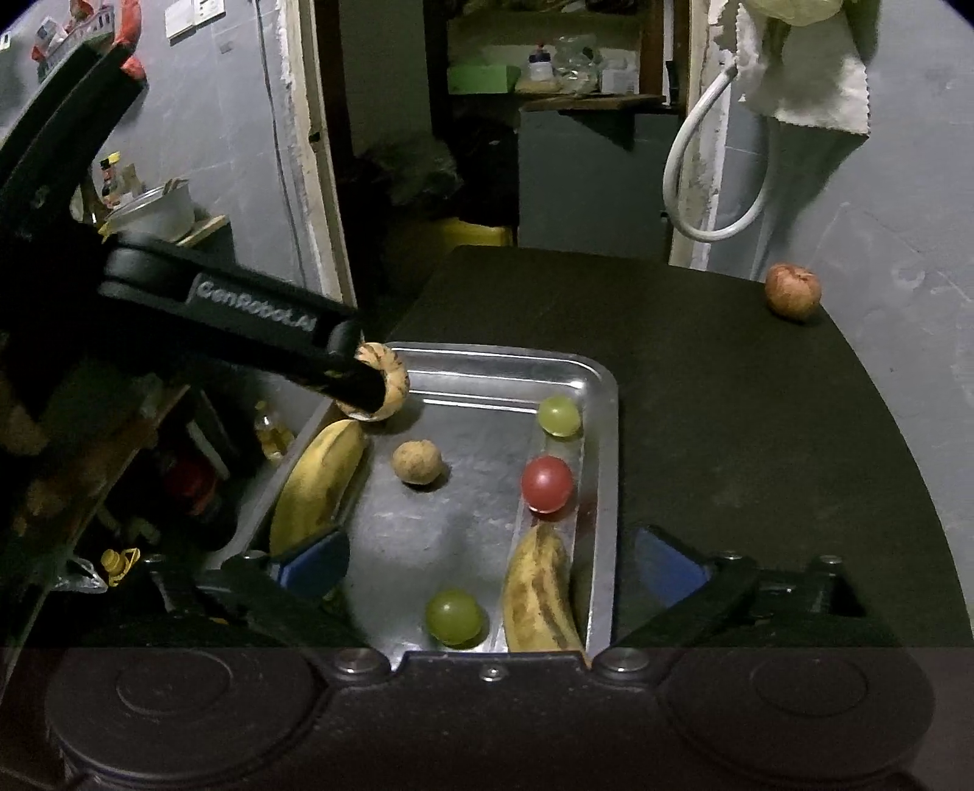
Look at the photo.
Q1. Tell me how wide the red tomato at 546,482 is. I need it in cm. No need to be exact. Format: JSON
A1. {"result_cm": 3}

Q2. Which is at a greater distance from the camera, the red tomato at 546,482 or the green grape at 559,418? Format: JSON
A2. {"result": "green grape"}

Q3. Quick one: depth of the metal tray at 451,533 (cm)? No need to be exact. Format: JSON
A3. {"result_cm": 25}

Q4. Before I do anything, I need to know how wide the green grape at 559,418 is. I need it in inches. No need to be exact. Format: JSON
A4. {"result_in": 1}

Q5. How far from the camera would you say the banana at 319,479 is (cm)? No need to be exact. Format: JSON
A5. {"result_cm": 24}

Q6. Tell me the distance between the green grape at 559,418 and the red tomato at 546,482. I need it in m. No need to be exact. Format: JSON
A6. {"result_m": 0.06}

